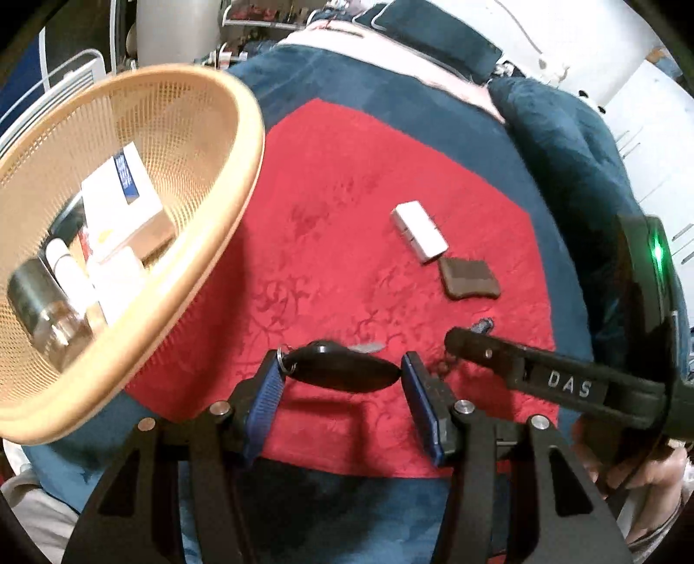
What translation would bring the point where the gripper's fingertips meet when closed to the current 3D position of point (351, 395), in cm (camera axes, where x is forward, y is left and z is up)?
(4.6, -0.4, -4.0)

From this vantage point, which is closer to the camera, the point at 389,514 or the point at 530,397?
the point at 389,514

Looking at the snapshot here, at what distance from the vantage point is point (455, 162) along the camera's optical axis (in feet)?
1.28

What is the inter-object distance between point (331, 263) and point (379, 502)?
194mm

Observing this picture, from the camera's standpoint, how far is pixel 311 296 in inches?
7.89

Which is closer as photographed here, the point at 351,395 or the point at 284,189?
the point at 351,395

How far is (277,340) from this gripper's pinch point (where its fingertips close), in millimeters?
64

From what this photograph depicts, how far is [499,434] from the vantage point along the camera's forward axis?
0.07 m

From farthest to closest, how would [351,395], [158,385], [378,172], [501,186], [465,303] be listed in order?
[501,186] > [378,172] > [465,303] > [351,395] > [158,385]

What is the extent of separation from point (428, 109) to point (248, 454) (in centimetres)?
65.6

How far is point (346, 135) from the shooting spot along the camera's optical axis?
0.31 m

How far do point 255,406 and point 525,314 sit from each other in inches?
13.52

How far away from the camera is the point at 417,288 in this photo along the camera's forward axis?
0.812 feet

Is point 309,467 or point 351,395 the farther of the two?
point 351,395

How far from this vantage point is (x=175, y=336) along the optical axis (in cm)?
14.8

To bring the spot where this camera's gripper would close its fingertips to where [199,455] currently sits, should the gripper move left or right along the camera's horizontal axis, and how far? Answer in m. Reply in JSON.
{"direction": "left", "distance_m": 0.039}

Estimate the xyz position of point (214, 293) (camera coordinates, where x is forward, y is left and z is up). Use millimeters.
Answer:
(170, 92, -3)

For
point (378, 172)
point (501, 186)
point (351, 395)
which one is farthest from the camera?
point (501, 186)

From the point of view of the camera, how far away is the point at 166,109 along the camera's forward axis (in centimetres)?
15.0

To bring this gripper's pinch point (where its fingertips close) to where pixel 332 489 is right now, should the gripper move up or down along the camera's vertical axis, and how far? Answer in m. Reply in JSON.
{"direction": "down", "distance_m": 0.099}

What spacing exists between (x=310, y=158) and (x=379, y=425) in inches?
10.38

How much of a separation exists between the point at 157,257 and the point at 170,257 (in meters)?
0.13

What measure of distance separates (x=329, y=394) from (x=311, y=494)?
0.241ft

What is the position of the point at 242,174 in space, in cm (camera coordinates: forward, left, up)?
(9.0, 4.0, 4.4)

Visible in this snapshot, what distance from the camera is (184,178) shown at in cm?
17.7

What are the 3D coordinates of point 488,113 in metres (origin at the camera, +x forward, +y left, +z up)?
(0.709, -0.516, 0.636)

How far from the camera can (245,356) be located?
16.1 centimetres
